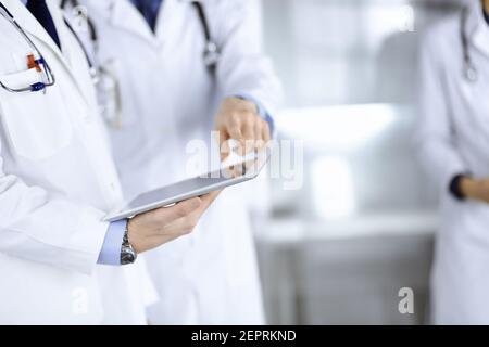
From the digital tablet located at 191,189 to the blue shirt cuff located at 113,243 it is 14 cm.
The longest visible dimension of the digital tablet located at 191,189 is 25 cm.
